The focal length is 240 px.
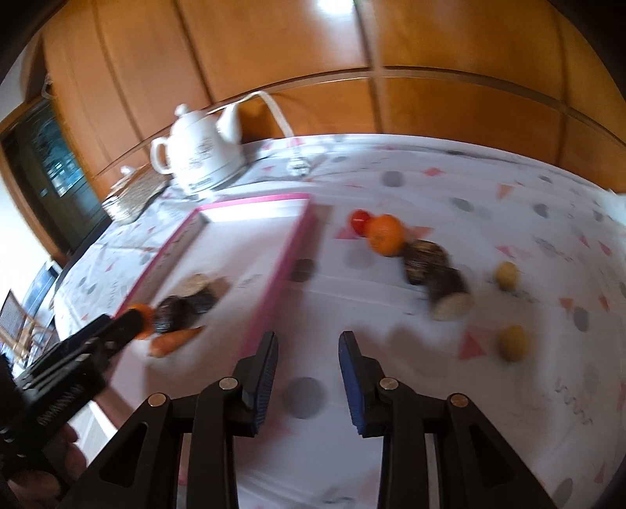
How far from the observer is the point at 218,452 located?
0.05m

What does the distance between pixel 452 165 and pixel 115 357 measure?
55.5 centimetres

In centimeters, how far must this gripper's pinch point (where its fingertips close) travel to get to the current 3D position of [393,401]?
6.6

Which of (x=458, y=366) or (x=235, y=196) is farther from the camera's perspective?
(x=235, y=196)

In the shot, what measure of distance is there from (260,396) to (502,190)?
0.35m

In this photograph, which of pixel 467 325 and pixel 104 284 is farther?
pixel 104 284

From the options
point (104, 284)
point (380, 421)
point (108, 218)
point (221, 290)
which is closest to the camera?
point (380, 421)

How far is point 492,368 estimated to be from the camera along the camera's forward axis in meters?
0.13

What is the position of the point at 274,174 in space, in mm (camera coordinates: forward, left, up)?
(413, 61, 181)

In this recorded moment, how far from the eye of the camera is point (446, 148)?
1.133 ft

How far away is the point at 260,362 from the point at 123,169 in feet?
2.38

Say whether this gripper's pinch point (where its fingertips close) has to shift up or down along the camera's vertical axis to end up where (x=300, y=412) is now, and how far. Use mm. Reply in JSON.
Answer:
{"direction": "down", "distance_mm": 60}

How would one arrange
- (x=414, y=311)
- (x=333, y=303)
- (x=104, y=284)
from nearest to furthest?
(x=414, y=311) → (x=333, y=303) → (x=104, y=284)

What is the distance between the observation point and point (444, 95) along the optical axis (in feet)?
0.94

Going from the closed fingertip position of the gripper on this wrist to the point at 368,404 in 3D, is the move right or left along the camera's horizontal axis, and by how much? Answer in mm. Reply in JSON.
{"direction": "right", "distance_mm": 20}

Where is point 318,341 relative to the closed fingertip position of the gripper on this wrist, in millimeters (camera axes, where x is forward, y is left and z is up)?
(53, -8, -16)

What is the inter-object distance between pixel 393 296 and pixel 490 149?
1.225 feet

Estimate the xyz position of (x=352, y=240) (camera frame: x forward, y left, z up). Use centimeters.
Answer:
(25.0, -4.7, 3.4)

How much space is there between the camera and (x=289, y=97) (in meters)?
0.40

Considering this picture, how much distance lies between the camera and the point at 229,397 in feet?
0.23

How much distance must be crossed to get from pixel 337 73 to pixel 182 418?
511 millimetres

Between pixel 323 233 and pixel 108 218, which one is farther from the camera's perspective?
pixel 108 218

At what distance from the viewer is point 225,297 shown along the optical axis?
0.23m

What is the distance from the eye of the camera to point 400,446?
49 mm

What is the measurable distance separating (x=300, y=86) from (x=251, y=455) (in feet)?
1.82

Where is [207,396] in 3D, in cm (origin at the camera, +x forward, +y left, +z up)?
(6.8, 3.3, -4.1)

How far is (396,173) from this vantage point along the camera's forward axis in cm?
29.1
